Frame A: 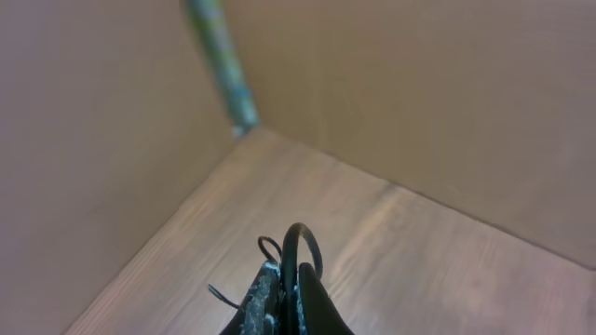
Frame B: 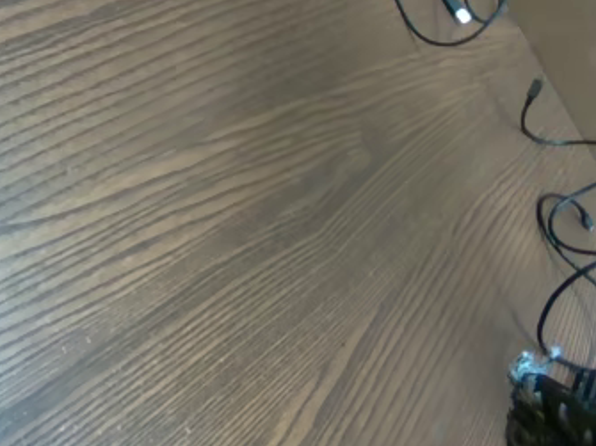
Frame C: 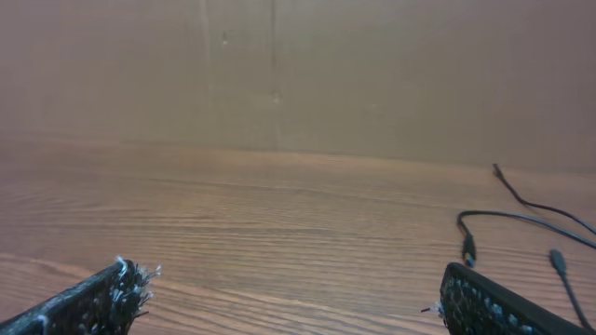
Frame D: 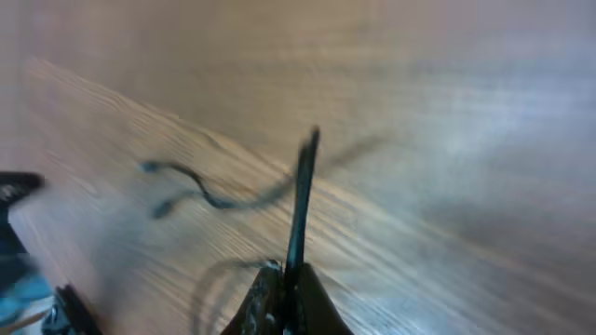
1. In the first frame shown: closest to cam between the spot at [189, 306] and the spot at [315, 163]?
spot at [189, 306]
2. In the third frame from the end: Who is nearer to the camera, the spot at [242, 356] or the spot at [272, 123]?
spot at [242, 356]
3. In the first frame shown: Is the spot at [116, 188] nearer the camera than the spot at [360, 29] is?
no
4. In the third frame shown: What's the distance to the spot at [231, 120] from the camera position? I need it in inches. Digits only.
25.5
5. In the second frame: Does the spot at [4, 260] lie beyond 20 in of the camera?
no
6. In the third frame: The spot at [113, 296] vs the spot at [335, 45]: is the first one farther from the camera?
no
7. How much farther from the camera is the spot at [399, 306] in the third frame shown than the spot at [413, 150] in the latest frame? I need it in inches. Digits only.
3.5
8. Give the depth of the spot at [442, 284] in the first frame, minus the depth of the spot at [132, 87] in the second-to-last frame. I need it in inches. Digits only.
-5.4
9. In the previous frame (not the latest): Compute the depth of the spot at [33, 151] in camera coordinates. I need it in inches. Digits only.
25.9
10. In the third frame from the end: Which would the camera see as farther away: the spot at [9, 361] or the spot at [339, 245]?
spot at [339, 245]
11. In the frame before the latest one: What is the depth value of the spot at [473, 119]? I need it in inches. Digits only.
21.7
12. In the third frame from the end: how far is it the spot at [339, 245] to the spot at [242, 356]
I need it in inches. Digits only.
4.9
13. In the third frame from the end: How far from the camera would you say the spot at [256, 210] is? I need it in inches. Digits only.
14.8
